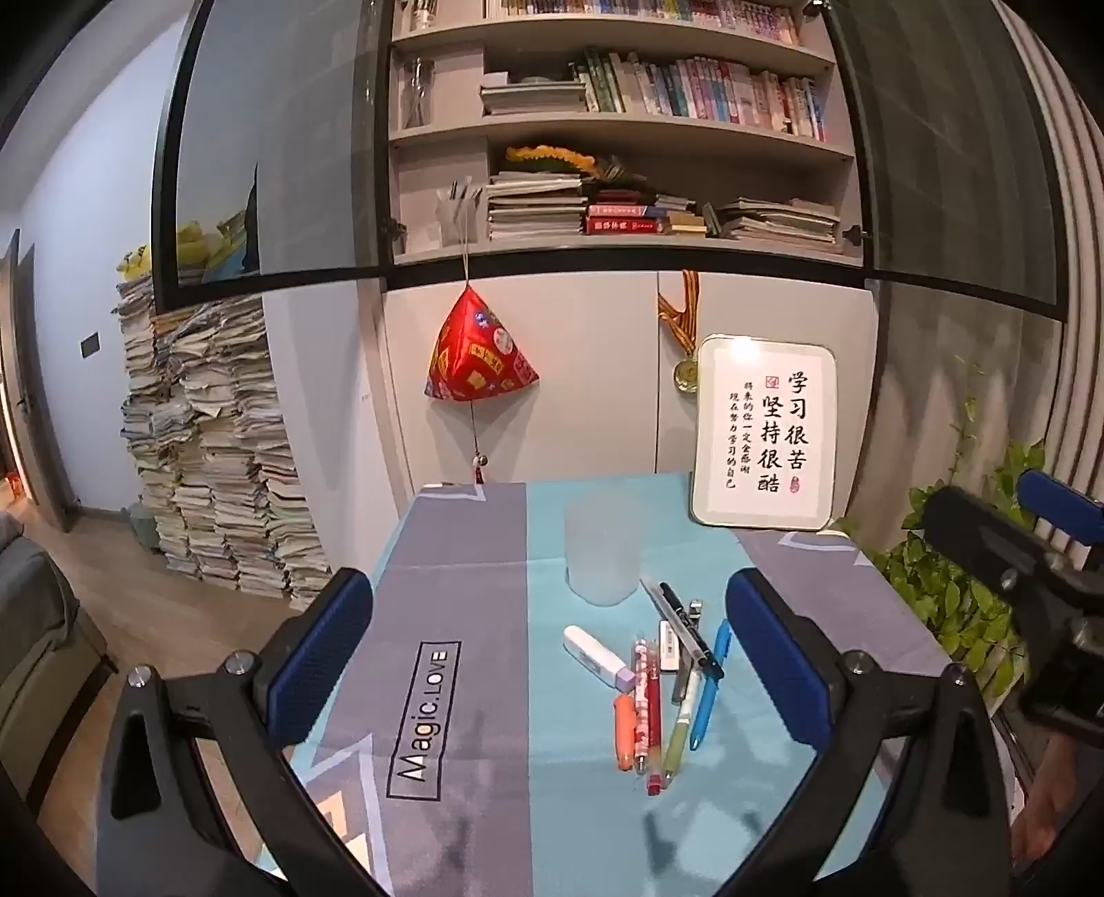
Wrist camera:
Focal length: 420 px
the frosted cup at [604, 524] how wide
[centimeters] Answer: about 7.1 centimeters
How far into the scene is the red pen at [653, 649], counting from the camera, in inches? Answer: about 12.9 inches
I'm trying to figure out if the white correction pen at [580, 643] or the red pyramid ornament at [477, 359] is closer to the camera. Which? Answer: the white correction pen
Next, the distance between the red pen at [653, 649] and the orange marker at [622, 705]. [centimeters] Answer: about 6.9 centimeters
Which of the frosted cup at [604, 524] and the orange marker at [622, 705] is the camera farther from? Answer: the frosted cup
